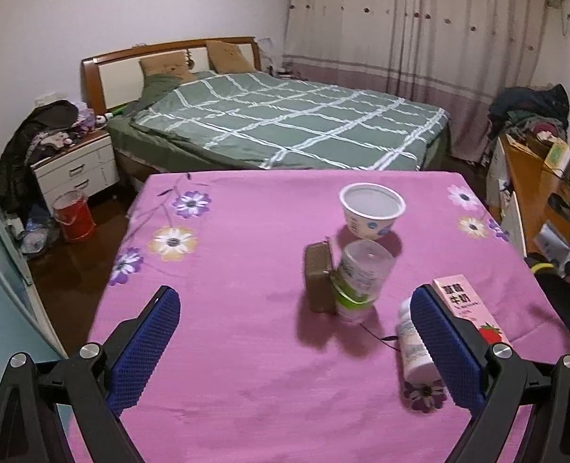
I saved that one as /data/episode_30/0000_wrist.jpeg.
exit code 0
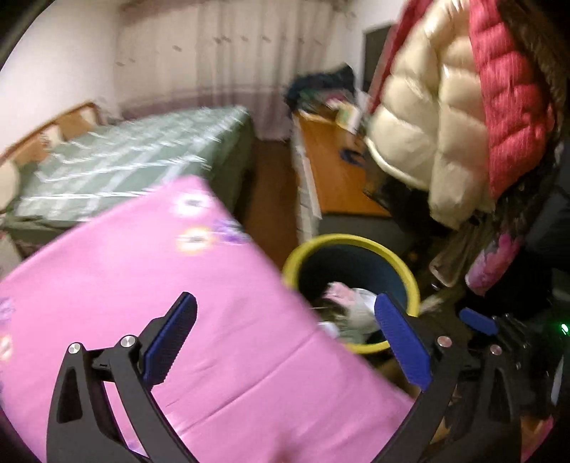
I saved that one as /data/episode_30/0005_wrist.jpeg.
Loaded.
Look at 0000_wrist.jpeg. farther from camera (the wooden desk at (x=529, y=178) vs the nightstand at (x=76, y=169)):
the nightstand
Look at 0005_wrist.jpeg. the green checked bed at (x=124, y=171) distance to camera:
0.87 metres
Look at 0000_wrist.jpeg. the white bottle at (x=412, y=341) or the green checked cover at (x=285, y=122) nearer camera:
the white bottle
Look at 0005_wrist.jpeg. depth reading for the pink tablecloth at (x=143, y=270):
0.26 metres
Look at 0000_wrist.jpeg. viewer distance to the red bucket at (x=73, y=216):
1.37 metres
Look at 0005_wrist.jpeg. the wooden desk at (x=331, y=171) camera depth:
0.91 metres
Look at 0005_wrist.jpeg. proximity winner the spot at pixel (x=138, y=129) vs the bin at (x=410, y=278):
the bin at (x=410, y=278)
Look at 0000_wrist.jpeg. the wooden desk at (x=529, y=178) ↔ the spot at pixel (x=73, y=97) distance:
2.94 metres
